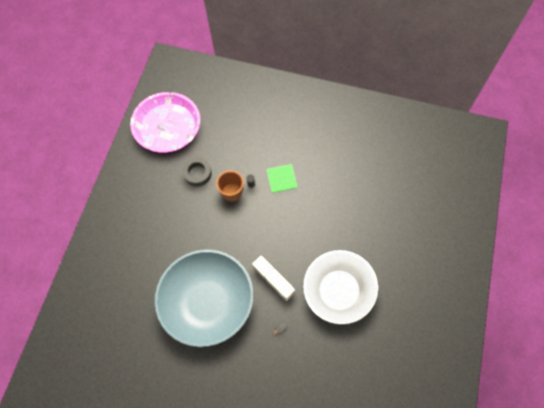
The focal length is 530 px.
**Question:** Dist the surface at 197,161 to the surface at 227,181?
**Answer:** roughly 6.8 centimetres

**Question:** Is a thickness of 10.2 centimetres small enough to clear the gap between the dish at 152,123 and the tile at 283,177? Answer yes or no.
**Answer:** yes

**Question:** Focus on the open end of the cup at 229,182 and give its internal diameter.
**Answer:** roughly 4.3 centimetres

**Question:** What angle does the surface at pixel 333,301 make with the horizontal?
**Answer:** roughly 1 degree

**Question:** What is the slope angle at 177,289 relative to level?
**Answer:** roughly 36 degrees

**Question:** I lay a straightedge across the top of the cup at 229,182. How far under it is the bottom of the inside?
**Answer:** roughly 4.0 centimetres

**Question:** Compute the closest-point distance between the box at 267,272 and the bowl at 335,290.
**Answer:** roughly 1.7 centimetres

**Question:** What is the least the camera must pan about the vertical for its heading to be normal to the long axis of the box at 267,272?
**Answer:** roughly 46 degrees

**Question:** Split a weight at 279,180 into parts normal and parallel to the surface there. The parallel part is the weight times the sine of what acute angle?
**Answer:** roughly 0 degrees

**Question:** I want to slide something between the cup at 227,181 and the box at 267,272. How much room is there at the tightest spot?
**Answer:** roughly 11.9 centimetres

